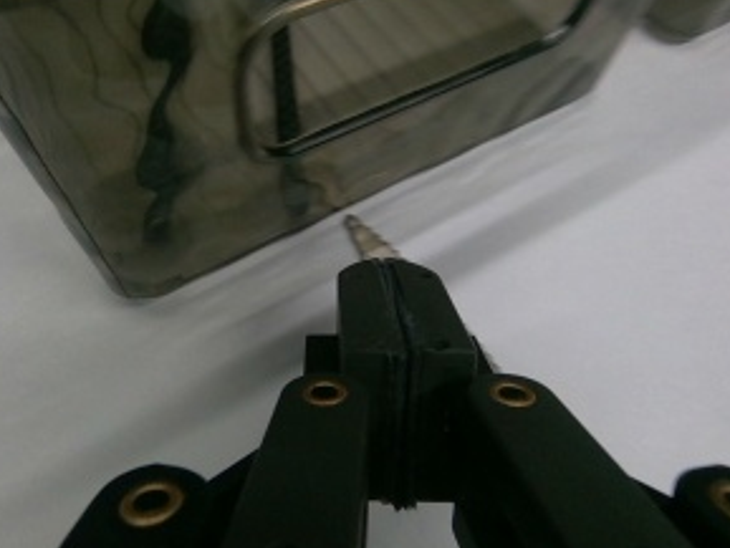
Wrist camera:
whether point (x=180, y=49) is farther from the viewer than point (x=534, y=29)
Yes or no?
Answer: No.
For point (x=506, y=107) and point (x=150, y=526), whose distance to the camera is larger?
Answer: Point (x=506, y=107).
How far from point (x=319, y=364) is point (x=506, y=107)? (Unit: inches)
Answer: 3.6in.
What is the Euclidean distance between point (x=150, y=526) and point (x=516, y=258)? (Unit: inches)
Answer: 4.4in.
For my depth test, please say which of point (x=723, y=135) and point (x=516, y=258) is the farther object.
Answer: Point (x=723, y=135).
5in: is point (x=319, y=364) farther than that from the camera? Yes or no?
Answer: No.
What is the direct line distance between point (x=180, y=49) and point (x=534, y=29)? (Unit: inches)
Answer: 3.3in.
